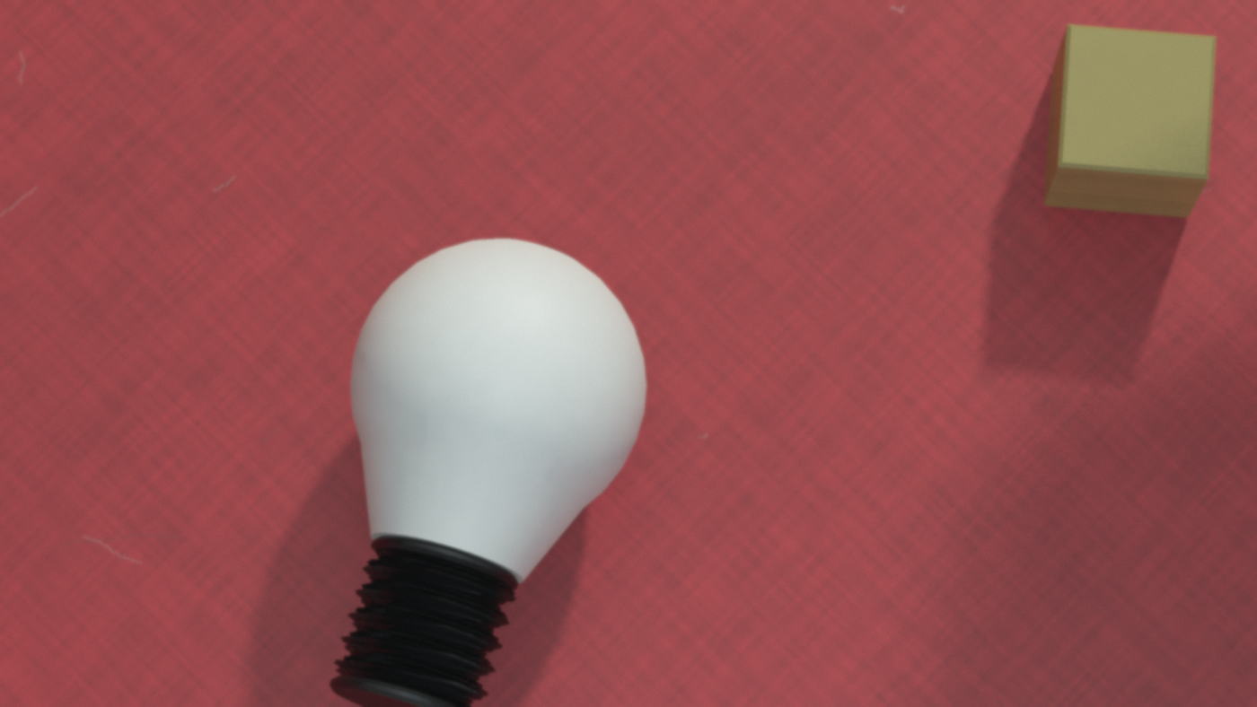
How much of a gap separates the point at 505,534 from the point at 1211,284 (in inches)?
5.34

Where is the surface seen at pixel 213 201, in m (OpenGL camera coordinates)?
(-0.072, 0.026, -0.680)

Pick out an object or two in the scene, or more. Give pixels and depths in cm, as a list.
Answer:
- block (1129, 120): 65.7 cm

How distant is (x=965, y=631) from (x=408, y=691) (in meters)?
0.100

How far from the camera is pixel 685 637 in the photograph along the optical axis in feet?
2.171

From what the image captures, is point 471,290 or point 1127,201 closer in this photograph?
point 471,290

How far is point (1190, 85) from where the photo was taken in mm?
658

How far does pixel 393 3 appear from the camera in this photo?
0.688m

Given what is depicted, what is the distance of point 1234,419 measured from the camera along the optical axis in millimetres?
670

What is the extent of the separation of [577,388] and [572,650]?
5.7 centimetres

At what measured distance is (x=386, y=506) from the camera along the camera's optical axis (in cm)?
63.2

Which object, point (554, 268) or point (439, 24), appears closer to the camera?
point (554, 268)

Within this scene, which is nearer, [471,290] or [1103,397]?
[471,290]

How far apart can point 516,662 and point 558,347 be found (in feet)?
0.210

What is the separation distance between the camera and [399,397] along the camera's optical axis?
0.628 metres

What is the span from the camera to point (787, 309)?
0.675 m

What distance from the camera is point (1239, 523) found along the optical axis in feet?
2.186

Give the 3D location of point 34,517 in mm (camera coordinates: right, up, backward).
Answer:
(-101, -28, -667)
